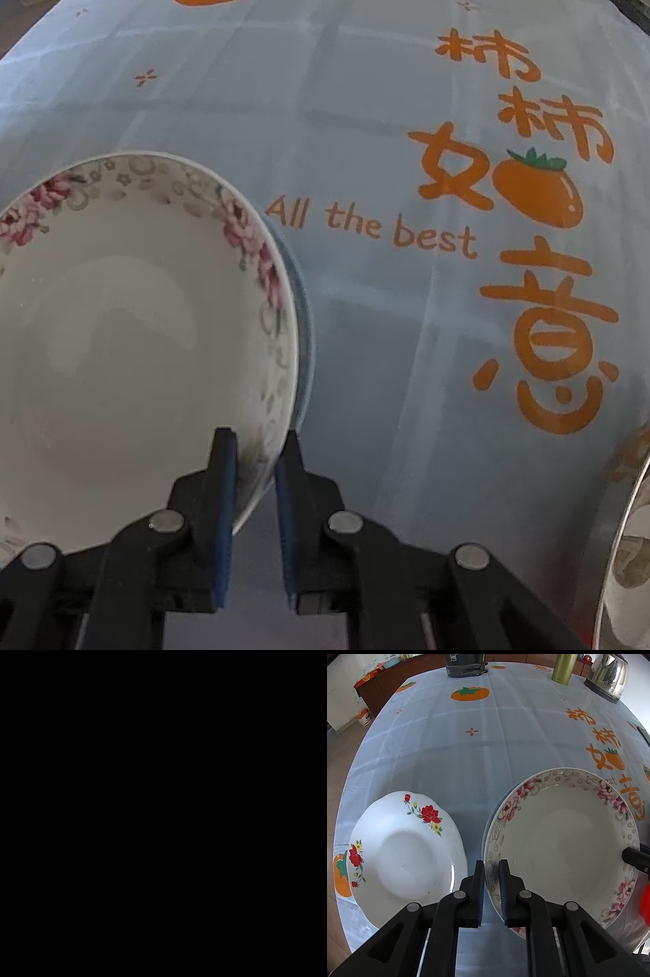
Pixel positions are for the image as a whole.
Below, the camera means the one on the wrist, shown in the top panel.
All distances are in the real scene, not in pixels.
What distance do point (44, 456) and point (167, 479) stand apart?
0.063 metres

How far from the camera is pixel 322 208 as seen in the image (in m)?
0.196

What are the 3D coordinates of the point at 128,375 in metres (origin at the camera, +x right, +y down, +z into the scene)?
(-0.077, 0.020, 0.149)

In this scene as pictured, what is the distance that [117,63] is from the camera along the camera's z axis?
0.261 meters

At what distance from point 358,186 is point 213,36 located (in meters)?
0.194

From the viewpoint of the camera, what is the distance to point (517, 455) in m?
0.155

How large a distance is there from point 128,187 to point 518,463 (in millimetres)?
199

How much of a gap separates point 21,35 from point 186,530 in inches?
144.01

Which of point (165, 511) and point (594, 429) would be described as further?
point (594, 429)

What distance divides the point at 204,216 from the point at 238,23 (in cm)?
23.4

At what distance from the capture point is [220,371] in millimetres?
143

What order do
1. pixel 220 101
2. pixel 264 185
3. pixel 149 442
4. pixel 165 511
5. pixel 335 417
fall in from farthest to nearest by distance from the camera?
pixel 220 101
pixel 264 185
pixel 335 417
pixel 149 442
pixel 165 511

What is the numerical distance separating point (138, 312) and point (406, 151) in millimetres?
157

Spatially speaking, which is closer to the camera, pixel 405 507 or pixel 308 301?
pixel 405 507

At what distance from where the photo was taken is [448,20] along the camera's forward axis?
256 millimetres

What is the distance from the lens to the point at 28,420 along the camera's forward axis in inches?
5.75

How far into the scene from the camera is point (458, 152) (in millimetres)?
206

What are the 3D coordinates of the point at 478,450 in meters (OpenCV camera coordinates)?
(0.064, 0.050, 0.157)

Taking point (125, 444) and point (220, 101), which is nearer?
point (125, 444)

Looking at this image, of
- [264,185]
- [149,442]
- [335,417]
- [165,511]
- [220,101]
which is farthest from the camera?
[220,101]

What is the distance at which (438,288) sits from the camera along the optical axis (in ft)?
0.591

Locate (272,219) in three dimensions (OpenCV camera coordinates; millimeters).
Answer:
(-24, -51, 196)

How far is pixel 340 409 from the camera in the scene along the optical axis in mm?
165
